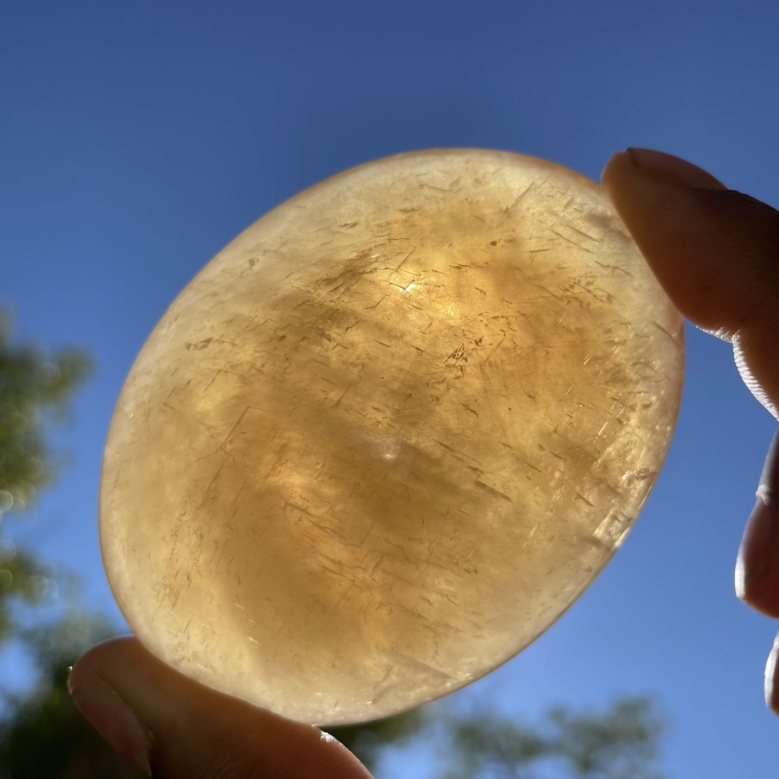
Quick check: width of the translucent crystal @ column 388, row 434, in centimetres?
5.5 centimetres wide.
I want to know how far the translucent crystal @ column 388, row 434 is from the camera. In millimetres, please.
108 millimetres, roughly.
